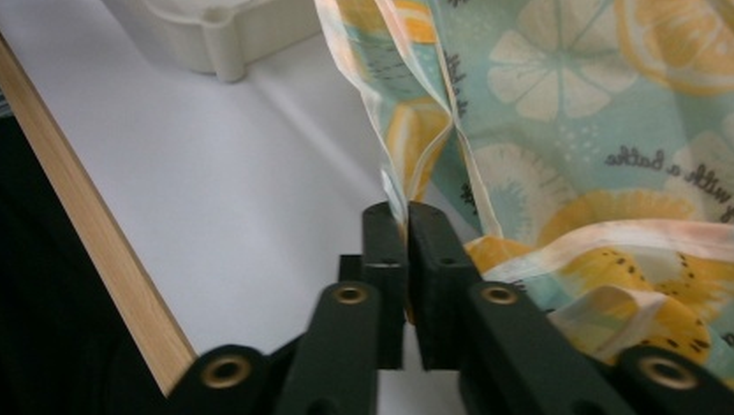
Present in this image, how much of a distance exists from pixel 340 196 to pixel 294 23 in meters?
0.12

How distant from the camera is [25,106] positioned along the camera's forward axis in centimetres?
20.2

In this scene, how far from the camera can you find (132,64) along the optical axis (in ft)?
0.72

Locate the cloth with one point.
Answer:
(565, 131)

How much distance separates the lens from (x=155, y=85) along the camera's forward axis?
0.695 ft

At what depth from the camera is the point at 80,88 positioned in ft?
0.68

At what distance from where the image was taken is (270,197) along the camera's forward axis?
0.582 feet

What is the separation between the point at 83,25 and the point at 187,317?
20.8 centimetres

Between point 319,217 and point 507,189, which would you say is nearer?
point 507,189

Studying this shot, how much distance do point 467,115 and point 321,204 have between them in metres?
0.07

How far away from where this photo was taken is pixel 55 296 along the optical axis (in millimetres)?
232

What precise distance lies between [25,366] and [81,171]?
116 millimetres

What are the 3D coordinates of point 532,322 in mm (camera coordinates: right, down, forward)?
(27, 19, 62)

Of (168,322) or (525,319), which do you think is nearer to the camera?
(525,319)

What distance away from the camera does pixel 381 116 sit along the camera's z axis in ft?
0.32

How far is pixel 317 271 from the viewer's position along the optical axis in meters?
0.16

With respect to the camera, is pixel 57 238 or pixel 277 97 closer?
pixel 277 97

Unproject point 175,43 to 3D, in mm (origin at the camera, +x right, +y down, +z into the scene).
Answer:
(-102, -88, 203)
